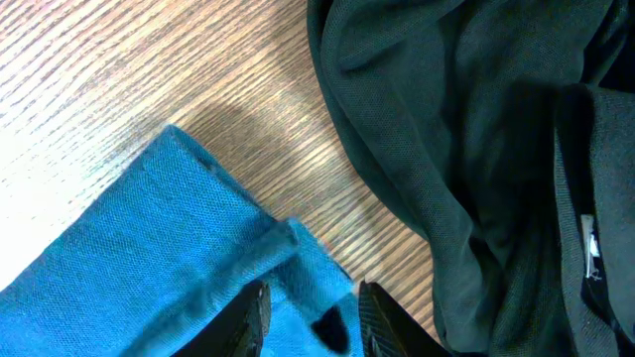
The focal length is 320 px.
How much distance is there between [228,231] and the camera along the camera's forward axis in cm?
12.9

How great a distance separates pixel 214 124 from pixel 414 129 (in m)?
0.088

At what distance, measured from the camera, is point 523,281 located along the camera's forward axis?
0.146m

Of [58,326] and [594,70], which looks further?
[594,70]

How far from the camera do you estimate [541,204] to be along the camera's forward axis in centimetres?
15.0

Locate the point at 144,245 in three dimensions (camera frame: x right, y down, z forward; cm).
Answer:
(-6.7, 2.7, 12.7)

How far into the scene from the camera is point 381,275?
175 millimetres

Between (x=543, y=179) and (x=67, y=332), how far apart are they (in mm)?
217

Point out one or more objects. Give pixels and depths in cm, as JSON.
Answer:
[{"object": "dark grey-green garment", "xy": [466, 149], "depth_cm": 15.6}]

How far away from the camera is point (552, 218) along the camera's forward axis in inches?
5.75

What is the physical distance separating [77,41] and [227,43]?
0.060 meters

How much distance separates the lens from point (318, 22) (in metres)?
0.128

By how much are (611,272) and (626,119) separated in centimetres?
7.4

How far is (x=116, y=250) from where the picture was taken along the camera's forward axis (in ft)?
0.412

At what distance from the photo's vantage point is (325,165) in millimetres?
158

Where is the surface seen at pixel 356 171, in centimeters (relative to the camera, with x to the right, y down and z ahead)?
(2.1, -0.3, 15.8)
